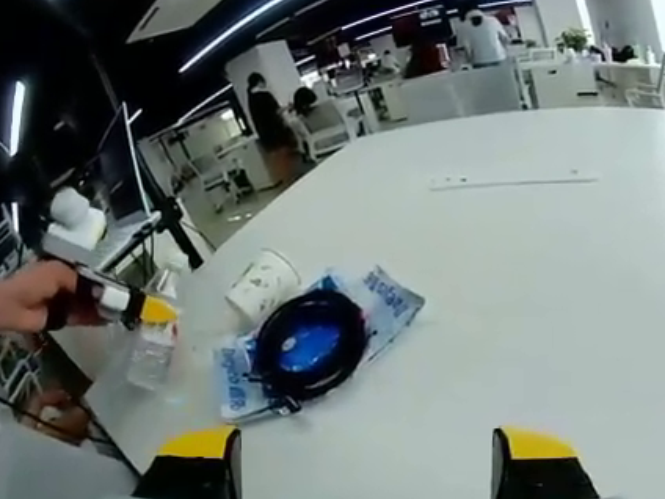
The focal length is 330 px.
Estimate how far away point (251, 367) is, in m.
0.286
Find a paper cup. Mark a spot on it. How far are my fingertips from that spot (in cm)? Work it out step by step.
Where the fingertips would meet: pixel (385, 419), depth ≈ 12.8 cm
Paper cup: pixel (270, 281), depth ≈ 38.6 cm
Forward = object depth - fingertip depth = 38.6 - 12.8 = 25.8 cm
Right of the fingertips ≈ -11.5 cm
Down from the fingertips ≈ -5.8 cm
Straight-line distance = sqrt(forward^2 + right^2 + down^2) = sqrt(25.8^2 + (-11.5)^2 + (-5.8)^2) = 28.8 cm
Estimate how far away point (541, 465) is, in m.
0.073
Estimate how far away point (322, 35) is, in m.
2.975
